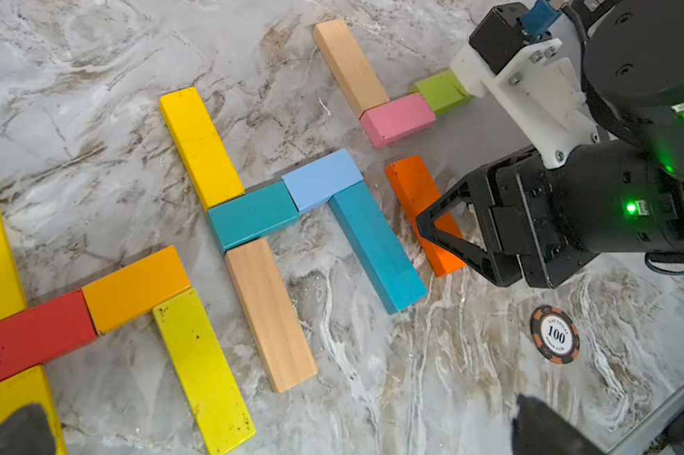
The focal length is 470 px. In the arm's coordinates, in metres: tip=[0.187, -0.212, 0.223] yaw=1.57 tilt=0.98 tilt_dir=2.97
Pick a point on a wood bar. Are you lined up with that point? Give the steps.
Wood bar: at (349, 66)
Going straight down, the gripper lands at: (191, 428)
Error right in the image ≈ 0.111 m
Error up in the image ≈ 0.259 m
Image right, in the arm's axes = (cos(yaw), sin(yaw)) = (cos(1.57), sin(1.57)) = (0.001, 1.000)
Image up, in the arm's axes = (-sin(yaw), cos(yaw)) = (-1.000, 0.001)
Move = error right × image right + error up × image up = 0.111 × (0.001, 1.000) + 0.259 × (-1.000, 0.001) = (-0.259, 0.111) m
New position = tip + move = (0.187, -0.212) + (-0.259, 0.111) = (-0.072, -0.101) m
Length of the move = √((-0.259)² + 0.111²) = 0.282 m
Lined up (within 0.02 m)? 0.282 ≥ 0.02, so no
